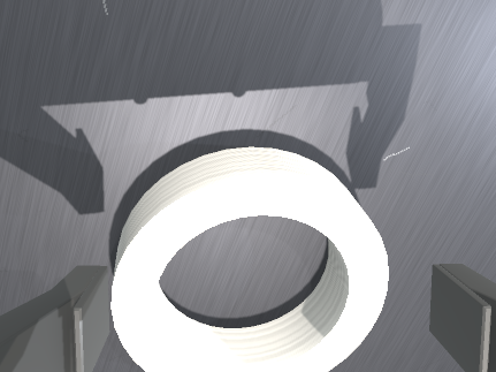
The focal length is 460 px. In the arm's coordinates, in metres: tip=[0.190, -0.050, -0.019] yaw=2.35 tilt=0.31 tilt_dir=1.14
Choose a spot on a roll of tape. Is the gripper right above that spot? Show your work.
Roll of tape: pixel (271, 343)
Spot straight below the gripper: (243, 212)
Gap right in the image ≈ 0.011 m
Gap up in the image ≈ -0.061 m
Image right, in the arm's axes = (cos(yaw), sin(yaw)) = (cos(2.35), sin(2.35)) = (-0.703, 0.711)
Image up, in the arm's axes = (-sin(yaw), cos(yaw)) = (-0.711, -0.703)
Move = gap right × image right + gap up × image up = 0.011 × (-0.703, 0.711) + (-0.061) × (-0.711, -0.703) = (0.036, 0.051) m
New position = tip + move = (0.190, -0.050) + (0.036, 0.051) = (0.226, 0.001) m
Distance to move = √(0.036² + 0.051²) = 0.062 m
Lined up (within 0.02 m)? 0.062 ≥ 0.02, so no
